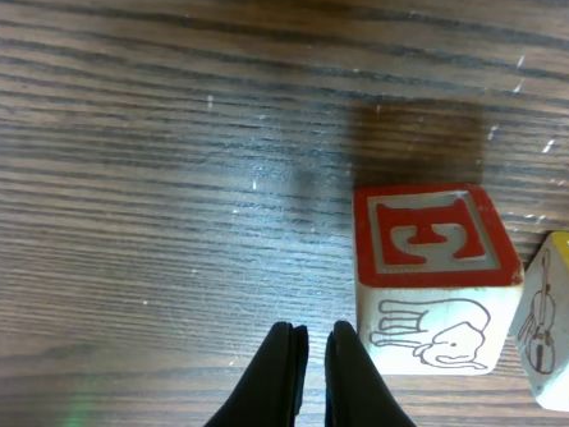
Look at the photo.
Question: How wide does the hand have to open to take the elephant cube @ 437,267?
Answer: 3.1 centimetres

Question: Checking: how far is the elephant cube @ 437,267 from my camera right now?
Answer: 8.1 centimetres

